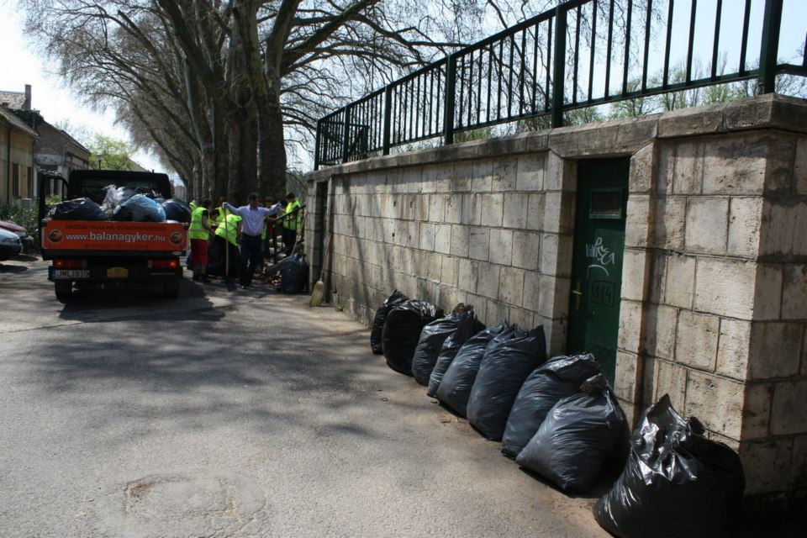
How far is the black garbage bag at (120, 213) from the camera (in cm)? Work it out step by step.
Edge pixels: (110, 216), (133, 216)
Physical size ~ 33.7 cm
Apparent size = 133 - 110 = 23 px
Focal length ~ 650 px
Distance = focal length * physical size / apparent size = 650 * 33.7 / 23 = 952.4 cm
